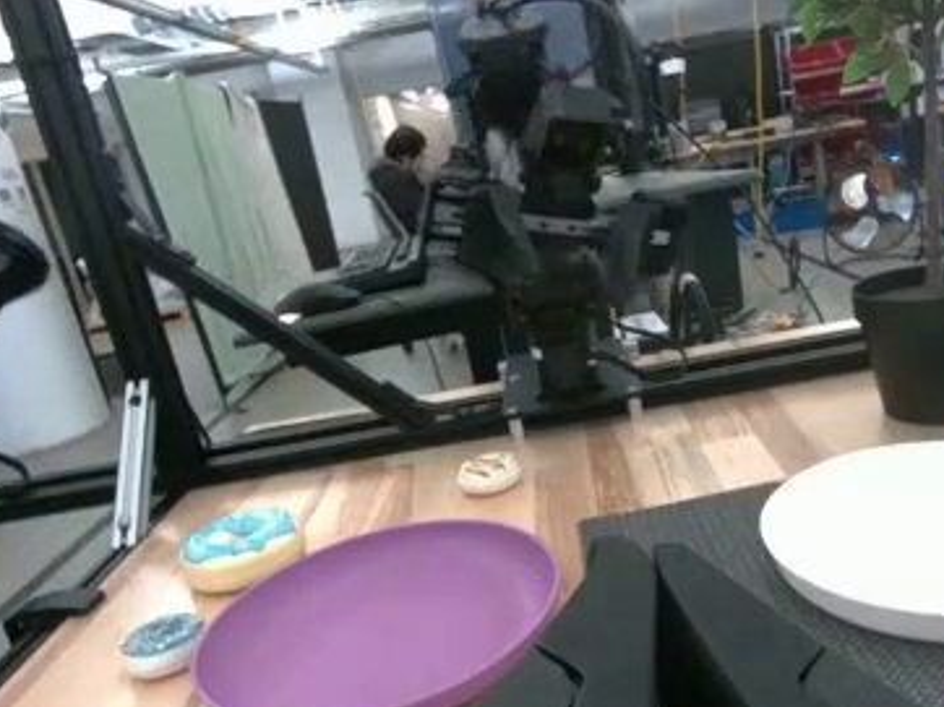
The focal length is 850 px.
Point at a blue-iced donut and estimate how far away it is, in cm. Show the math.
Position in the image: (249, 541)
Edges: (183, 575), (295, 525)
Size in the image = √((295 - 183)² + (575 - 525)²) = 123 px
Physical size ≈ 7.5 cm
Depth = focal length × physical size / size in the image = 850 × 7.5 / 123 = 51.8 cm
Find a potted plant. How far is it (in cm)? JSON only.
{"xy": [940, 306], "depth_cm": 57.4}
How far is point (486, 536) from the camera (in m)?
0.523
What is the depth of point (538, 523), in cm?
57.8
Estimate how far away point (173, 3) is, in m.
3.399
